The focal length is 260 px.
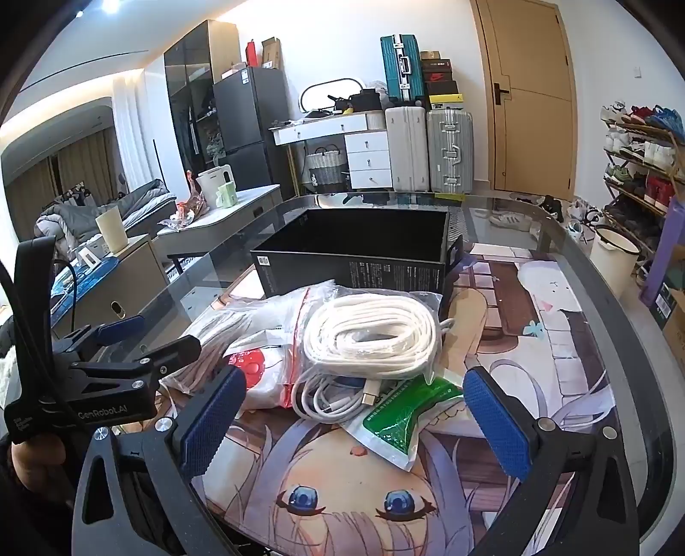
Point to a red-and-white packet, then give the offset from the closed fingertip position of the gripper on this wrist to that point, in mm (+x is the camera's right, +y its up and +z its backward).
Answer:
(257, 372), offset (-76, -22, -55)

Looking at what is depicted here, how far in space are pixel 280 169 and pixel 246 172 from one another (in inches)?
13.47

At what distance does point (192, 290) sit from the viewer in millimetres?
356

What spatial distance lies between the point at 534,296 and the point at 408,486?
236 mm

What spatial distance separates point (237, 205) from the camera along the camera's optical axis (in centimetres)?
115.4

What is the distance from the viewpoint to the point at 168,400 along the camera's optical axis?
184 mm

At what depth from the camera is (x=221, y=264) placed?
0.416m

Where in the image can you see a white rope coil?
(373, 334)

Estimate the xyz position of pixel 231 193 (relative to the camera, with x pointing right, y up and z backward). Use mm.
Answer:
(-627, 520, -1156)

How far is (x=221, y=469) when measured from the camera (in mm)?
136

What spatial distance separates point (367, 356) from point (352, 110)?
2.140 meters

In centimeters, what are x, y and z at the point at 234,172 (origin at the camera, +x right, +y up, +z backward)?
(-120.7, 123.9, -220.8)

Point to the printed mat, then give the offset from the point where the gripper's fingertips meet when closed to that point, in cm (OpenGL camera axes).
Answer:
[535, 342], offset (16.2, -0.6, -6.6)

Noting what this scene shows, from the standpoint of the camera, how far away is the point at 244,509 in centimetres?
11.3

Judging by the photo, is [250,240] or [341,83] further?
[341,83]

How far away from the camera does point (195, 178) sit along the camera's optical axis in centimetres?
113.9

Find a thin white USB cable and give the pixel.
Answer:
(326,398)

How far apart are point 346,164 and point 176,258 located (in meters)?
1.529

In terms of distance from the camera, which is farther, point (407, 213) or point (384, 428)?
point (407, 213)

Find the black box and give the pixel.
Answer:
[355,257]

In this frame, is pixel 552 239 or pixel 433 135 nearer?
pixel 552 239

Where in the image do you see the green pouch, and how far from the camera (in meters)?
(407, 419), 0.144 meters

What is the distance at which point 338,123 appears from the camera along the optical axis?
1.738 m
